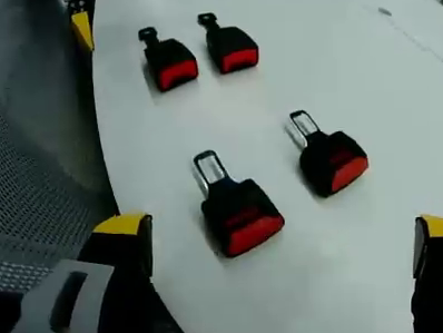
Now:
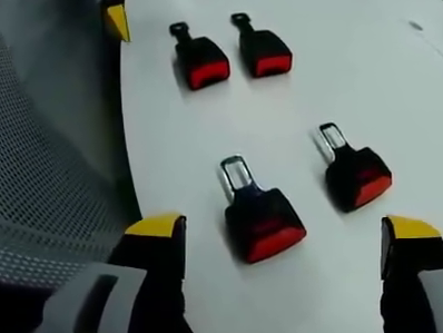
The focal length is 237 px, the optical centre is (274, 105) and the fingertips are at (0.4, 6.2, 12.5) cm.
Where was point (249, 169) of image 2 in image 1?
[222, 163]
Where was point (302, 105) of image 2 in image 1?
[272, 95]
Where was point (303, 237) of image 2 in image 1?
[281, 226]
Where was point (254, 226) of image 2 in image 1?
[231, 218]
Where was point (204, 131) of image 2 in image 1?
[176, 130]
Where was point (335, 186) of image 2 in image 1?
[310, 172]
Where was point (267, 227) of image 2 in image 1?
[244, 219]
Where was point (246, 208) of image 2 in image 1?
[222, 201]
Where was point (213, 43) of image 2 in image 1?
[180, 44]
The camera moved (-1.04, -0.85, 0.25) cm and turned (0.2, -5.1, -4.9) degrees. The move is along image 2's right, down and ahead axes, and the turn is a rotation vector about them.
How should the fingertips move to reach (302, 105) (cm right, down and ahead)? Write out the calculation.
In image 1: (272, 95)
Lens distortion: small
Corrected for the turn = (272, 95) rotated by (-0.2, 5.1, 4.9) degrees = (294, 97)
Disparity in x = 294 - 302 = -8 px, too small to triangulate
Depth ~ 27.4 cm
Right of the camera = (x - centre x) * depth / focal length = (302 - 274) * 27.4 / 237 = 3.2 cm
Down from the camera = (y - centre y) * depth / focal length = (105 - 105) * 27.4 / 237 = 0.0 cm
From the fingertips = (right, down, depth) - fingertips = (3.2, 0.0, 27.4) - (0.4, 6.2, 12.5) = (2.8, -6.2, 14.9) cm
Would the fingertips close on that exact spot? no
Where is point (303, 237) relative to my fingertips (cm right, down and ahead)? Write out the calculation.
In image 1: (281, 226)
Lens distortion: too large to triangulate
Depth ~ 16.3 cm
Right of the camera ~ 2.3 cm
Down from the camera ~ 10.3 cm
From the fingertips = (right, down, depth) - fingertips = (2.3, 10.3, 16.3) - (0.4, 6.2, 12.5) = (1.9, 4.1, 3.8) cm
Would the fingertips close on that exact spot? no
